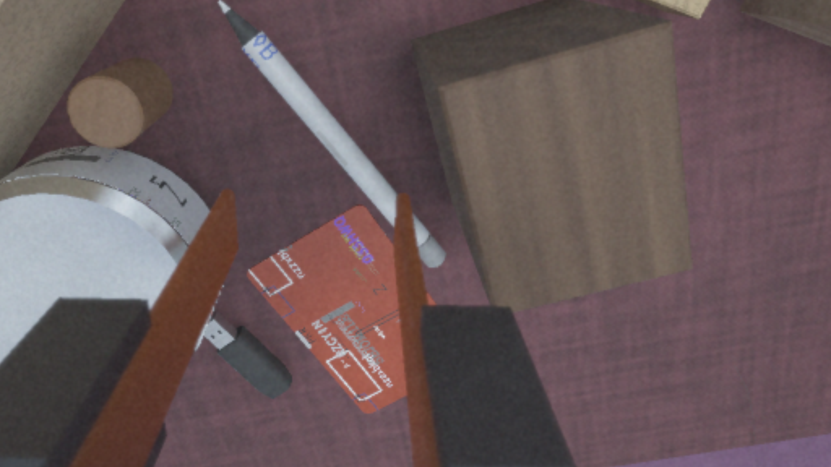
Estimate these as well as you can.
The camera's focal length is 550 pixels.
Question: Compute the x-y correction (tool frame, no approach) needed to point the gripper at the plug at (249, 355). Measure in mm.
Answer: 33mm left; 82mm down

Question: Would a move to the left bring the gripper in line with the surface at (23, 315)?
Answer: Yep

Question: Across and up/down, how far is the cylinder at (119, 102) from where the TCP is pointing? Measure in mm.
Answer: 58mm left; 24mm up

Question: Report the distance the pen at (327, 128) lies ahead of the fingertips along the gripper's heading. Measure in mm.
Answer: 49mm

Question: Am I to the right of the can at (64, 240), meaning I should slide left?
Answer: Yep

Question: How much approach distance remains between the fingertips and the card at (343, 304)? Measure in mm.
Answer: 58mm

